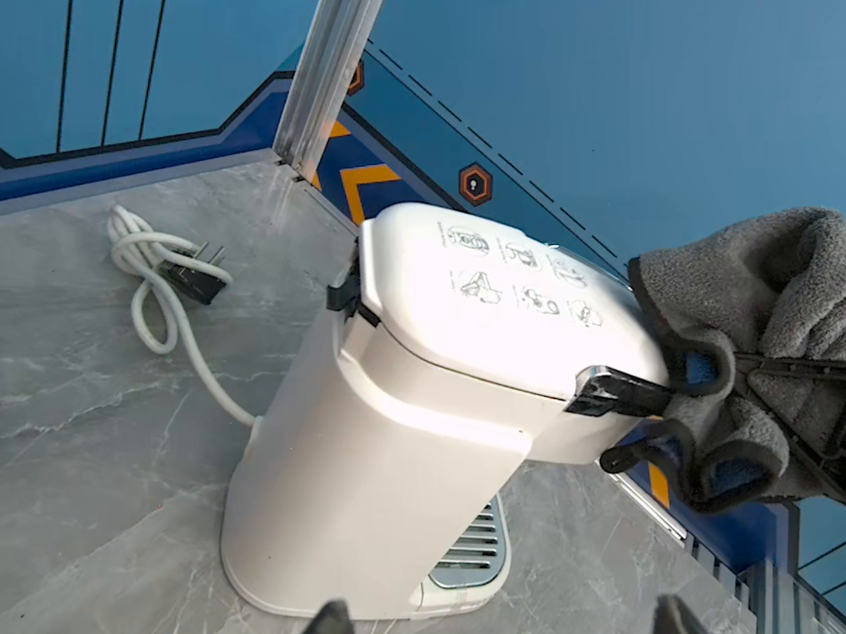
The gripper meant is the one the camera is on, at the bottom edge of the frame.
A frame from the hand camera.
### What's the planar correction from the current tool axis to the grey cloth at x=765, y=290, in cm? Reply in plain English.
Shift 13.8 centimeters to the right and 3.7 centimeters down.

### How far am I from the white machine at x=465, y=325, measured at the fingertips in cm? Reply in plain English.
15.3 centimeters, roughly.

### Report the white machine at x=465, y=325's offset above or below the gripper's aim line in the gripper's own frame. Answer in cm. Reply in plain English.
Move the gripper 2.5 centimeters down.

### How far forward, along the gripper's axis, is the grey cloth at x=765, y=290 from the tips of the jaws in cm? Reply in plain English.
Approx. 20.9 centimeters.

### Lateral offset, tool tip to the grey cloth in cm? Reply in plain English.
Probably 13.8 centimeters to the right.

